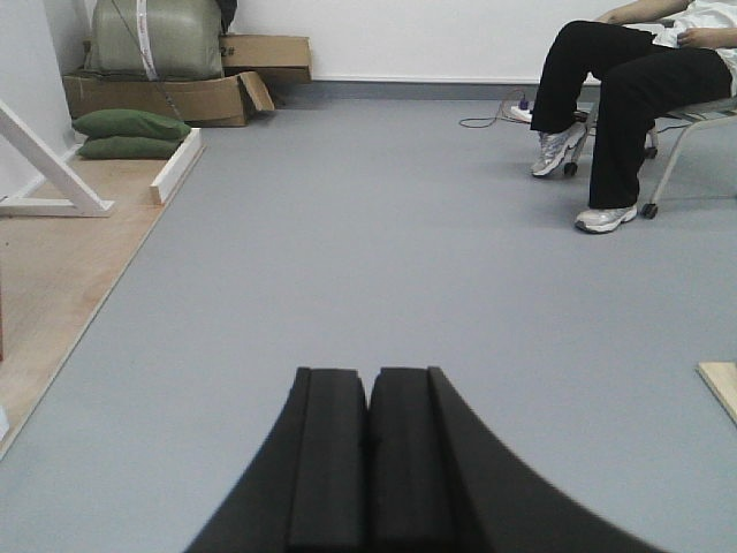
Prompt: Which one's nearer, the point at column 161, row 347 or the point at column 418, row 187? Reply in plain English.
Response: Of the point at column 161, row 347 and the point at column 418, row 187, the shallower in depth is the point at column 161, row 347.

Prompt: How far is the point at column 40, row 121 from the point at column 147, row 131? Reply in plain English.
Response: The estimated distance from the point at column 147, row 131 to the point at column 40, row 121 is 0.41 meters.

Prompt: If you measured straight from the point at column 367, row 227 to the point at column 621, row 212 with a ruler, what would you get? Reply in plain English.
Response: A straight line from the point at column 367, row 227 to the point at column 621, row 212 would be 0.95 meters long.

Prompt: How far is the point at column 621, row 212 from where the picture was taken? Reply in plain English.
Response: The distance between the lens and the point at column 621, row 212 is 2.15 meters.

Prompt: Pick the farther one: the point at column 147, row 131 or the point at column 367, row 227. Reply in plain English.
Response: Of the point at column 147, row 131 and the point at column 367, row 227, the camera is farther from the point at column 147, row 131.

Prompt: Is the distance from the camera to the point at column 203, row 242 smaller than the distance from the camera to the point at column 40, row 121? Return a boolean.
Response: true

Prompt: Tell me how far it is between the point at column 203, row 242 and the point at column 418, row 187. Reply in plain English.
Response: Measured in 3D, the distance from the point at column 203, row 242 to the point at column 418, row 187 is 0.94 meters.

